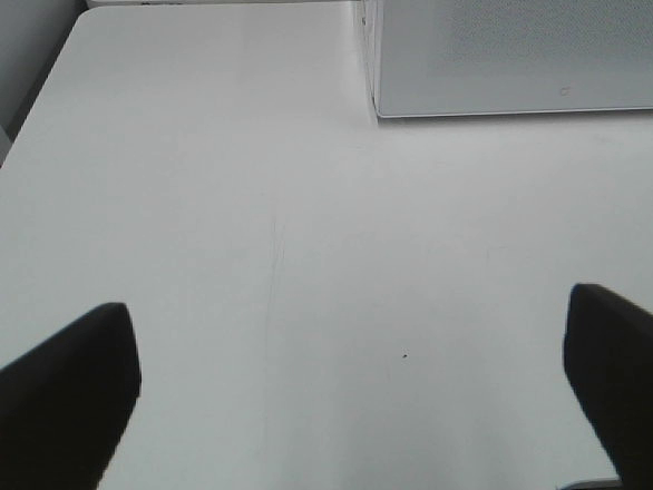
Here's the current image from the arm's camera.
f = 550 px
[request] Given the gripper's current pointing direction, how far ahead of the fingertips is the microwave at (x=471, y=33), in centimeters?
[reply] around 38.4 cm
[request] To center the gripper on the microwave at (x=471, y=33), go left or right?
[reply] right
